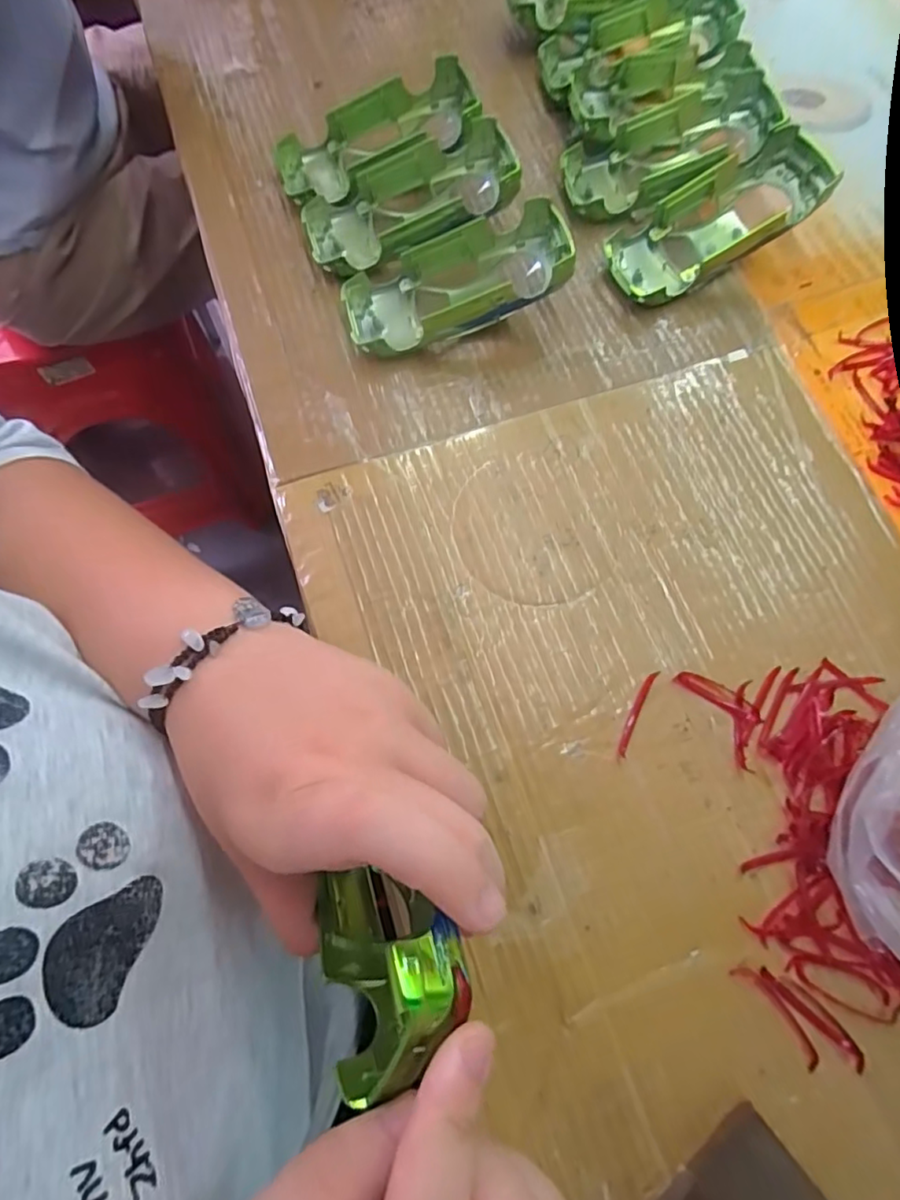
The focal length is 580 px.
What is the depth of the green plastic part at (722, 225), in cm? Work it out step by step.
Edges: (614, 284), (822, 152)
True span ≈ 15.5 cm
Span in pixels = √((822 − 614)² + (284 − 152)²) = 246 px
Distance from the camera = focal length × true span ÷ span in pixels = 580 × 15.5 ÷ 246 = 36.5 cm
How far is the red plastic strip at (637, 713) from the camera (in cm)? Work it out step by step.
Edges: (652, 672), (617, 757)
True span ≈ 4.5 cm
Span in pixels = √((652 − 617)² + (757 − 672)²) = 92 px
Distance from the camera = focal length × true span ÷ span in pixels = 580 × 4.5 ÷ 92 = 28.4 cm
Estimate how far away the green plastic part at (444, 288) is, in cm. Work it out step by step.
Edges: (347, 334), (570, 230)
True span ≈ 14.4 cm
Span in pixels = √((570 − 347)² + (334 − 230)²) = 246 px
Distance from the camera = focal length × true span ÷ span in pixels = 580 × 14.4 ÷ 246 = 34.0 cm
